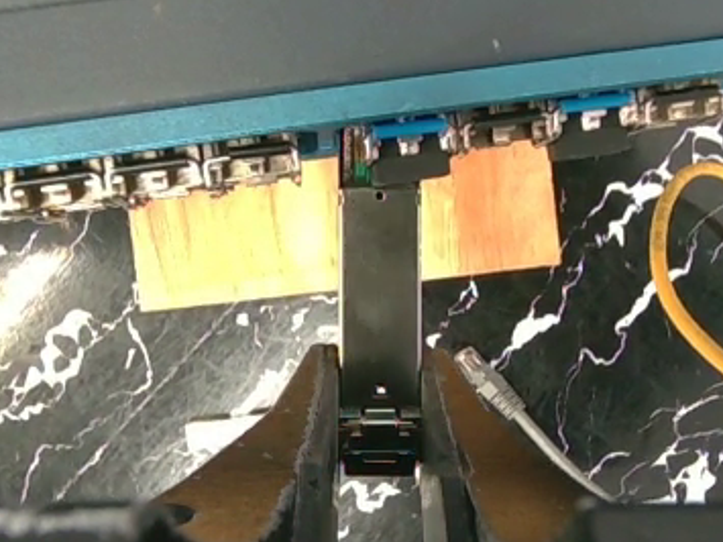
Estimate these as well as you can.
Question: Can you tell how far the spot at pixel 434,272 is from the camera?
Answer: 41.8 cm

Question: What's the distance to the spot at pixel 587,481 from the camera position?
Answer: 40.5 cm

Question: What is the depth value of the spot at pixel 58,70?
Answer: 10.8 cm

